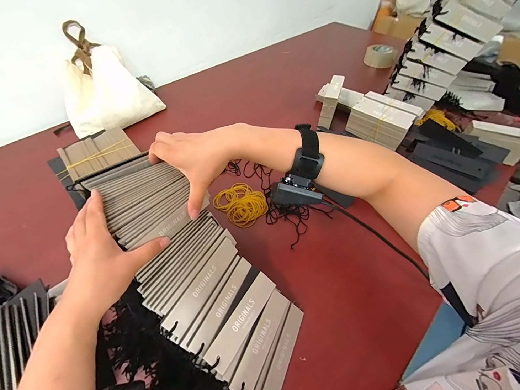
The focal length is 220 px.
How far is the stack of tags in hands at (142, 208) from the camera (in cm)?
33.2
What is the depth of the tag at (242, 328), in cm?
29.9
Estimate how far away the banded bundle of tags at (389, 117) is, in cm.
55.5
